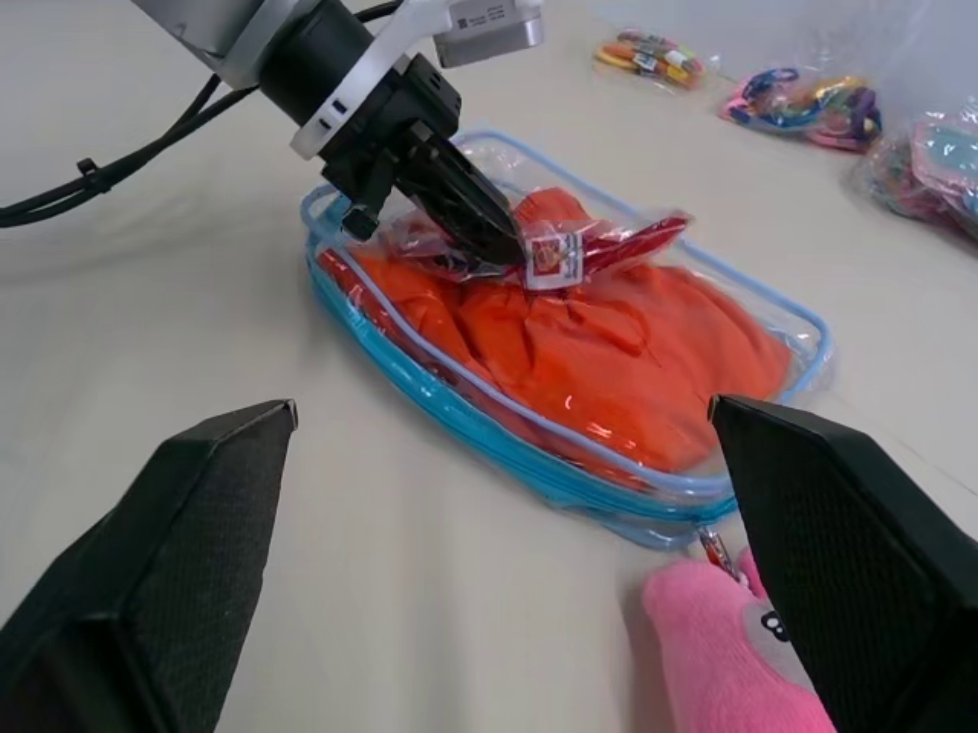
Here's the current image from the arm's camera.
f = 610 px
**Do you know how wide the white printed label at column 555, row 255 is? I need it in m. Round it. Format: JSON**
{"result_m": 0.03}

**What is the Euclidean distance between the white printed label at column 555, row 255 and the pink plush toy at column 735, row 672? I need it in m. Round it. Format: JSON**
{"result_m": 0.19}

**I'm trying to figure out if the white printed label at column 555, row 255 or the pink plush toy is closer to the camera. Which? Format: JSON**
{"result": "pink plush toy"}

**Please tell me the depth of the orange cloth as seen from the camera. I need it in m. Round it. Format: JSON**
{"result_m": 0.27}

